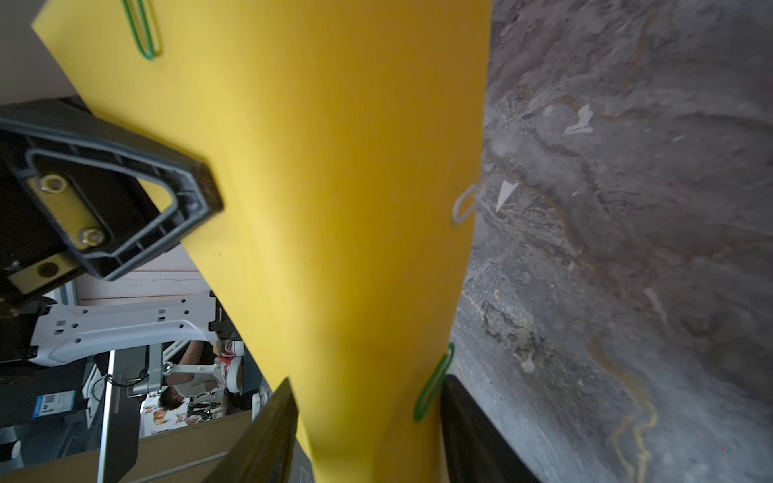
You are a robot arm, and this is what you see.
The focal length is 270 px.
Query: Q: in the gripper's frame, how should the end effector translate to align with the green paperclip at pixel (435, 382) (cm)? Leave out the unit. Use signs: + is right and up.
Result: (2.0, 1.2)
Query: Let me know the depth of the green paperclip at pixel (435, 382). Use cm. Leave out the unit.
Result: 8.5
